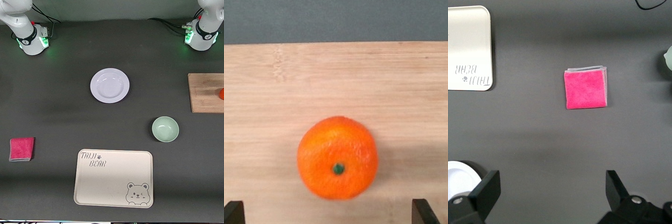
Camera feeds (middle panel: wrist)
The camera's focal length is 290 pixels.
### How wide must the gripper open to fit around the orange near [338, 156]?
6.5 centimeters

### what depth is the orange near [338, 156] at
21.9 centimeters

